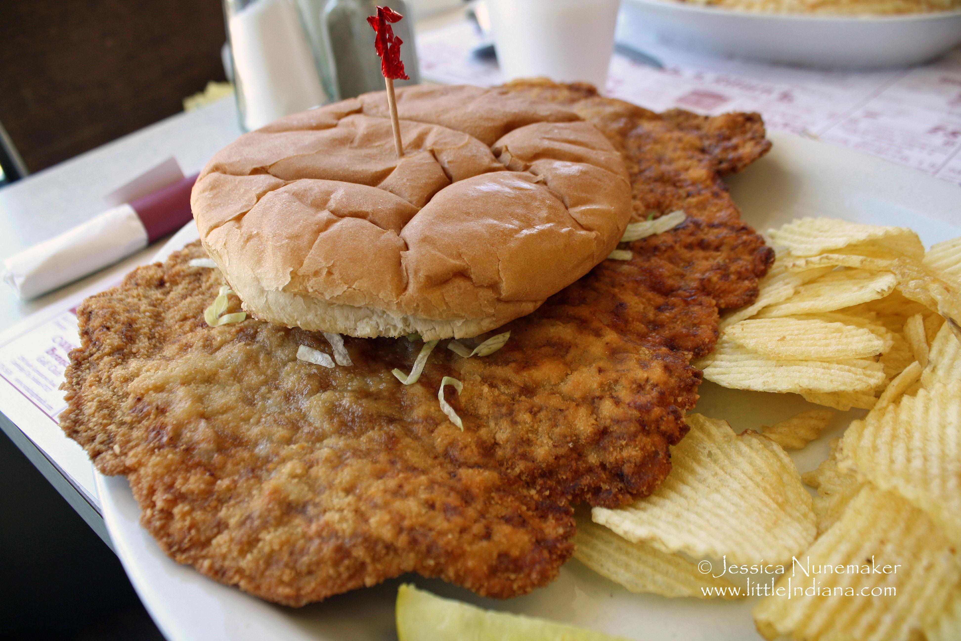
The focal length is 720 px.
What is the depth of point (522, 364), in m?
0.191
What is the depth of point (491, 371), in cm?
18.9
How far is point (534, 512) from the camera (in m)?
0.171
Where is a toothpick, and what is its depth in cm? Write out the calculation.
Position in the image: (394, 117)
Opposite edges: (388, 78), (401, 158)
Span in the image = √((401 - 388)² + (158 - 78)²) = 81 px
Actual span ≈ 2.2 cm
Depth = focal length · actual span / span in the image = 720 · 2.2 / 81 = 19.6 cm
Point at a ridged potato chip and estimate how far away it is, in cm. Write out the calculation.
Position in the image: (722, 501)
Opposite edges: (593, 508), (810, 495)
Span in the image = √((810 - 593)² + (508 - 495)²) = 217 px
Actual span ≈ 5.2 cm
Depth = focal length · actual span / span in the image = 720 · 5.2 / 217 = 17.3 cm
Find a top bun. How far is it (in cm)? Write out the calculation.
Position in the image: (413, 212)
Opposite edges: (202, 232), (628, 193)
Span in the image = √((628 - 202)² + (232 - 193)²) = 428 px
Actual span ≈ 10.9 cm
Depth = focal length · actual span / span in the image = 720 · 10.9 / 428 = 18.3 cm
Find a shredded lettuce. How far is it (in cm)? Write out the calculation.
Position in the image: (652, 226)
Opposite edges: (621, 237), (685, 215)
Span in the image = √((685 - 621)² + (237 - 215)²) = 68 px
Actual span ≈ 2.2 cm
Depth = focal length · actual span / span in the image = 720 · 2.2 / 68 = 23.3 cm
